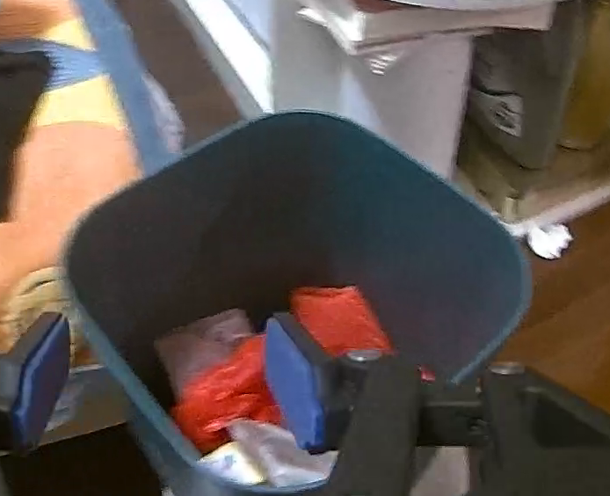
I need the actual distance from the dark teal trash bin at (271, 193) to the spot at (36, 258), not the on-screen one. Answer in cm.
about 17.7 cm

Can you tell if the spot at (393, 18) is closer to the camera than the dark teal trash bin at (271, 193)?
no

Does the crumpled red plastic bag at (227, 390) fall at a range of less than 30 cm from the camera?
no

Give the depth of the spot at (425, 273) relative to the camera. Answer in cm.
about 44.2 cm

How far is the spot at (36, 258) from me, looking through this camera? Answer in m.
about 0.435 m

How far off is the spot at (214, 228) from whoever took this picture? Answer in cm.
about 46.0 cm

